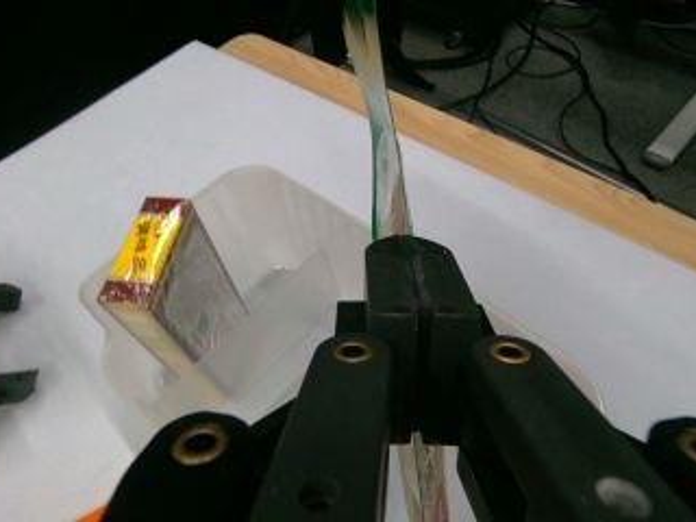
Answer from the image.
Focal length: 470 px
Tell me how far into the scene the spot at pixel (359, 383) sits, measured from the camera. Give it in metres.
about 0.066 meters

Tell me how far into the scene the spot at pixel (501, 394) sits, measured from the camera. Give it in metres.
about 0.063 meters

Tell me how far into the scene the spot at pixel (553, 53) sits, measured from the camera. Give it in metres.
about 1.540 meters

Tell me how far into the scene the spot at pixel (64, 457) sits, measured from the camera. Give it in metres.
about 0.294 meters

